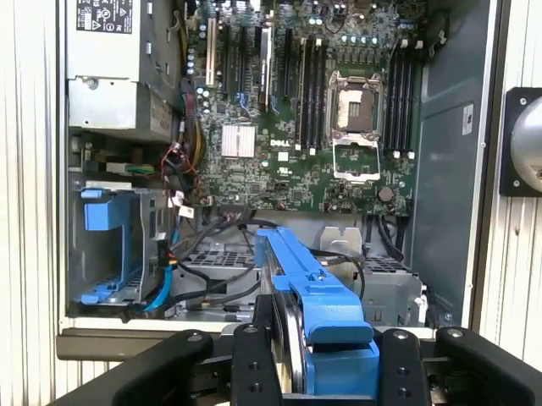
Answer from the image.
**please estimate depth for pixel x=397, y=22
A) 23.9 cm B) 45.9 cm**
B)

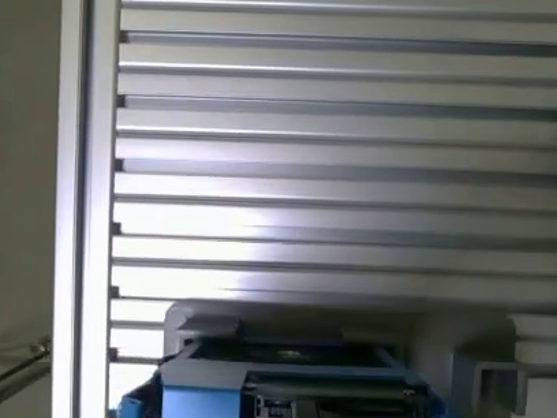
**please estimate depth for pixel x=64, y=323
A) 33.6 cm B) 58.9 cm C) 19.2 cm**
A)

